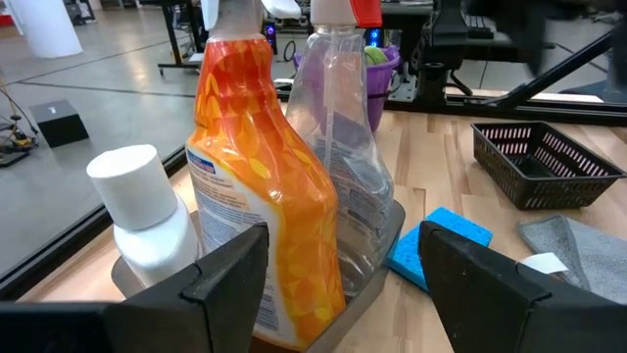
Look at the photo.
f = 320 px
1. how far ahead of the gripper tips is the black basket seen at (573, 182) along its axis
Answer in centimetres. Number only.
23.0
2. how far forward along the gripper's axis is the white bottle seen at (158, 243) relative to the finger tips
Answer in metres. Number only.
0.019
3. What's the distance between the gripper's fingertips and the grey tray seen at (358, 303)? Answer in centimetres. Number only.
15.3
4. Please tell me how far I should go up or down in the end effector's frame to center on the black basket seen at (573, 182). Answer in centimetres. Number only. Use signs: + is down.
6.7
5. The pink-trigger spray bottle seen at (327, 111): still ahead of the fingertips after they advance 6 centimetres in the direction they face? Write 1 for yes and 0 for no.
1
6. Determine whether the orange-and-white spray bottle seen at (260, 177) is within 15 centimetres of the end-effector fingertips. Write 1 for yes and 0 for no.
1
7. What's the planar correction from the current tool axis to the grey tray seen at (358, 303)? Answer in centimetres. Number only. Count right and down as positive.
(2.1, 11.5)
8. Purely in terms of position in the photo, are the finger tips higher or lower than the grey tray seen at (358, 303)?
higher
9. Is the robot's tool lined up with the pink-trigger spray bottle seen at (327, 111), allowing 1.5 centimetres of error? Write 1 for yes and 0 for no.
0
